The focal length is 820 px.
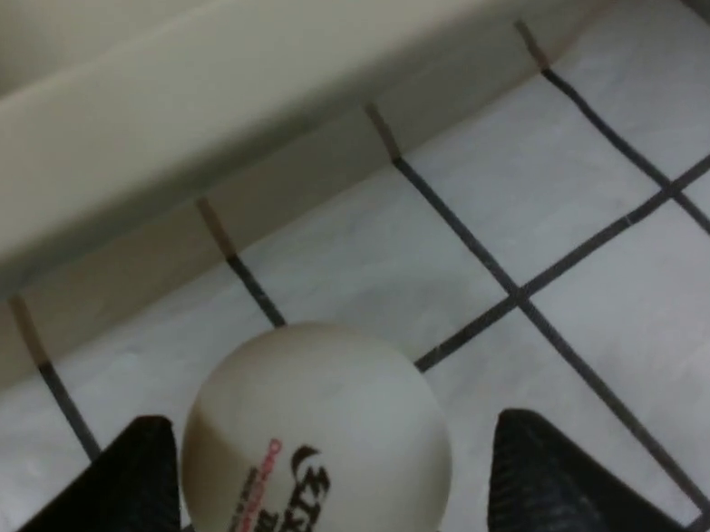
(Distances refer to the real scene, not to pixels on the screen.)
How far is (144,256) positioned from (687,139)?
0.364 feet

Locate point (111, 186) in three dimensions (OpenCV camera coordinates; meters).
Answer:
(-0.018, -0.006, 0.061)

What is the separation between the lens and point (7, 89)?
0.170 meters

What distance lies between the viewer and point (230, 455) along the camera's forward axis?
4.11 inches

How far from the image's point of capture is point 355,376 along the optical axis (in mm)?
108

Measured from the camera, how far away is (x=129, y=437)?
10.6cm

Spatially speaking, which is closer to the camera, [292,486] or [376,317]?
[292,486]

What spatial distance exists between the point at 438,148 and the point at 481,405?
0.054 metres

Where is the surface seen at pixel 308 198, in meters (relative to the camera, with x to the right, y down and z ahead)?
(-0.008, -0.012, 0.148)

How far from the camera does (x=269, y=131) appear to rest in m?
0.066

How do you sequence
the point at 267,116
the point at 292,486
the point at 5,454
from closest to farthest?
the point at 267,116
the point at 292,486
the point at 5,454

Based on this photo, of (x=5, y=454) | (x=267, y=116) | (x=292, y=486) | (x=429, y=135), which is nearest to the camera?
(x=267, y=116)

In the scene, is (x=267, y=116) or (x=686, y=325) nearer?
(x=267, y=116)

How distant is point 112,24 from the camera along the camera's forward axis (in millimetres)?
179

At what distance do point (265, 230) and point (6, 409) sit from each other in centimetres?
5.5

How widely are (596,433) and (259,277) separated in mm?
64

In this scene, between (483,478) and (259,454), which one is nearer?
(259,454)

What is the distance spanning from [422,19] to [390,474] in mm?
58

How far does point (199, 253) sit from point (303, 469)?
0.050 m

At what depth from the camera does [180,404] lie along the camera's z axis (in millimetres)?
141

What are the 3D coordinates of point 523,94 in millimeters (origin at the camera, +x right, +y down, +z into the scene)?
(35, -36, 173)

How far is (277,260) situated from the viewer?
154mm

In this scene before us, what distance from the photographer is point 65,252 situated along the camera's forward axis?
62 millimetres
